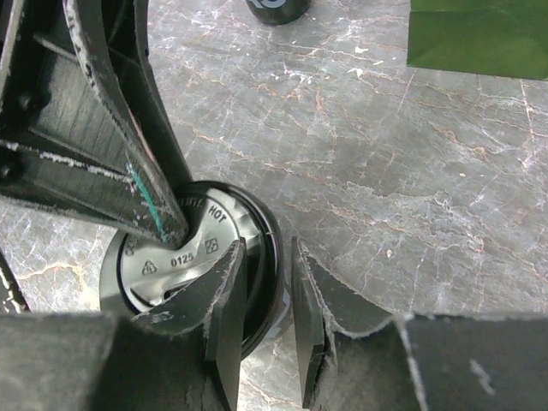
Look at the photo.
Question: Next: the surface at (44, 241) or the surface at (364, 139), which is closer to the camera?
Answer: the surface at (364, 139)

Question: Estimate the camera's range to the surface at (481, 180).
Answer: 25cm

Question: Compute the depth of the surface at (306, 74) in camera coordinates.
Answer: 32cm

Question: Using depth, how far is the surface at (364, 139) from the surface at (265, 195)?
Answer: 9cm

Question: Who is nearer to the camera, the surface at (7, 298) or the surface at (207, 197)?
Answer: the surface at (207, 197)

Question: How far does the surface at (207, 197) sit from the surface at (7, 298)?
Answer: 25cm

Question: How far does the camera sit from the surface at (265, 195)?
Answer: 29cm

